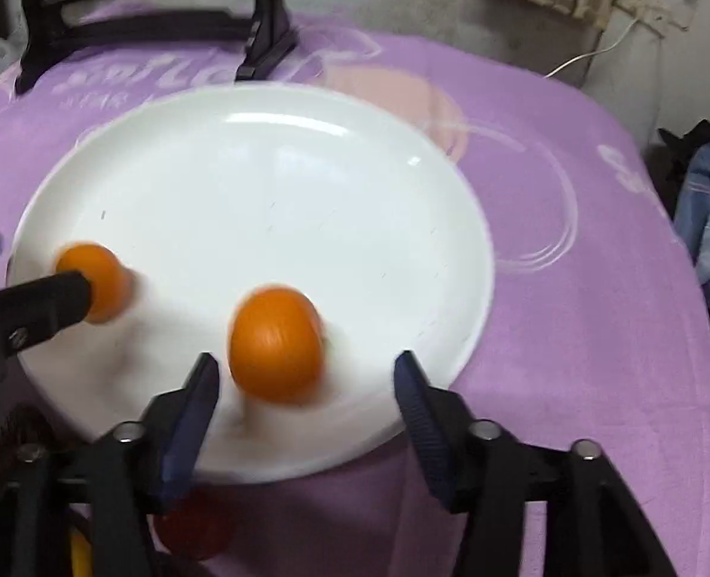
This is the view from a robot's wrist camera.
How far apart are the spot at x=299, y=562 and the spot at x=283, y=116 in real space, point to point? Answer in centimetres. Around 26.2 cm.
Let me know whether the spot at x=534, y=454 is farther from the camera than 20 cm. Answer yes or no. No.
What distance separates the spot at x=534, y=454 from the spot at x=517, y=103? Answer in centimetres. Around 35.0 cm.
